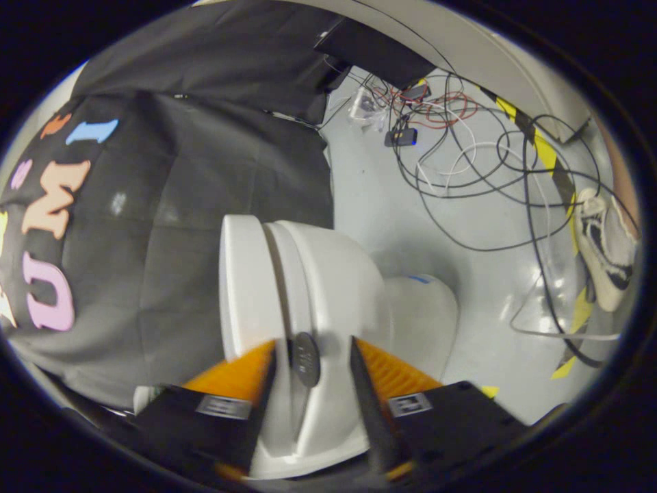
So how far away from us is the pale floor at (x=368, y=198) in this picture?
Depth: 0.567 m.
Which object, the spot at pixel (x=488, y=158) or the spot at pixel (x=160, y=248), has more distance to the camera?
The spot at pixel (x=160, y=248) sits farther back.
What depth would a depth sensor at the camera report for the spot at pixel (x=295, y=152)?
The depth is 0.815 m.
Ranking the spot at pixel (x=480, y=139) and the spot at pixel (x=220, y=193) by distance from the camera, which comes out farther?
I'd go with the spot at pixel (x=220, y=193).
